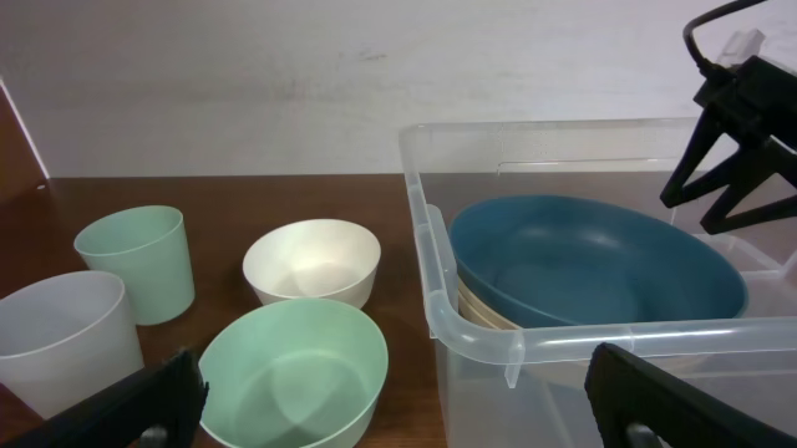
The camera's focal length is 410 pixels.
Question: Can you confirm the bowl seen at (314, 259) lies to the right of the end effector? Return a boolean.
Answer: false

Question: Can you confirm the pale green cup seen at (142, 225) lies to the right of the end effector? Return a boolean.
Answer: false

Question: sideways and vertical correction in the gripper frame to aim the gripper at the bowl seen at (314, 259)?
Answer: Move 8.5cm left and 13.6cm down.

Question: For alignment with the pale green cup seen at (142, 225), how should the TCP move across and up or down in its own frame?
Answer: Go 22.7cm left and 8.4cm down.

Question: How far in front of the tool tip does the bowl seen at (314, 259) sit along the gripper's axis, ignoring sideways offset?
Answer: Roughly 27.6cm.

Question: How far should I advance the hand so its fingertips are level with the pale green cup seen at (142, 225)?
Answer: Estimated 24.6cm.

